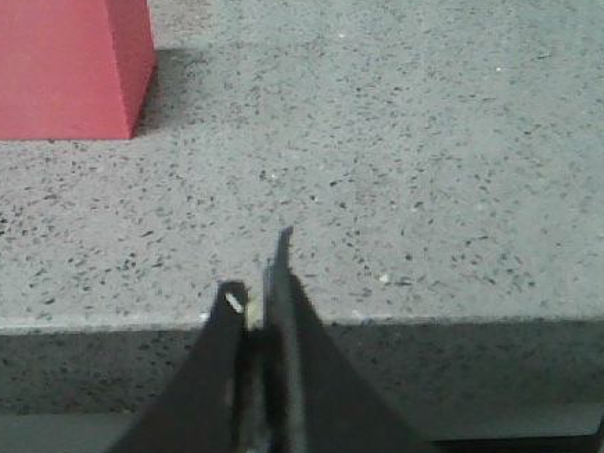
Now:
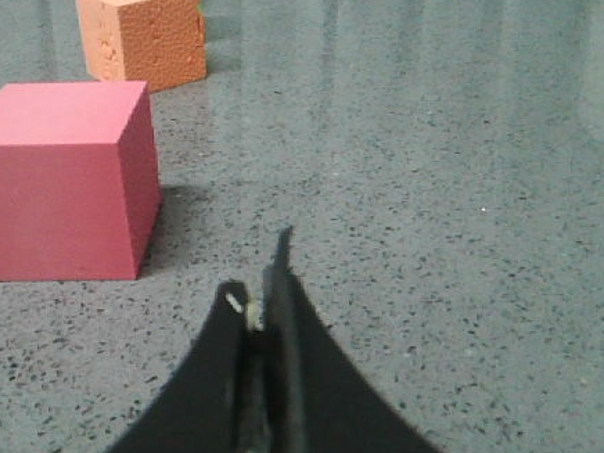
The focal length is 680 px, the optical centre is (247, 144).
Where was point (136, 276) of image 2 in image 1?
[130, 135]
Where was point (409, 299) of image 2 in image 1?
[417, 157]
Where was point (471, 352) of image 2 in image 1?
[482, 207]
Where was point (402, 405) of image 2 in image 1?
[408, 257]
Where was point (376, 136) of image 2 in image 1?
out of view
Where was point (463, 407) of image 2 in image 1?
[472, 259]
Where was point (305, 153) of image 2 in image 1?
[309, 14]
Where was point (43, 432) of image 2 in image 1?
[35, 284]
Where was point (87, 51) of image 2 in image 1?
out of view
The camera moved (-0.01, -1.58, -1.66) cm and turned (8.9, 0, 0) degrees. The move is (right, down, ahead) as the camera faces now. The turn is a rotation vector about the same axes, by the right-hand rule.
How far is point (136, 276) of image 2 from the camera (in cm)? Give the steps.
In image 1: (130, 135)
Lens distortion: small
Without the rotation = (130, 135) rotated by (-8.9, 0, 0) degrees = (129, 241)
Parallax in y = 241 − 276 = -35 px
Pixels from centre = 241 − 144 = 97 px
Depth = (focal length × move down − pixels from centre × move ahead) / parallax = (680 × (-1.58) − 97 × (-1.66)) / (-35) = (-1074.4 − (-161.02)) / (-35) = -913.38 / (-35) = 26.1 cm
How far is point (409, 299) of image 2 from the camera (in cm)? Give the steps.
In image 1: (417, 157)
Lens distortion: small
Without the rotation = (417, 157) rotated by (-8.9, 0, 0) degrees = (420, 264)
Parallax in y = 264 − 299 = -35 px
Pixels from centre = 264 − 144 = 120 px
Depth = (focal length × move down − pixels from centre × move ahead) / parallax = (680 × (-1.58) − 120 × (-1.66)) / (-35) = (-1074.4 − (-199.2)) / (-35) = -875.2 / (-35) = 25.0 cm
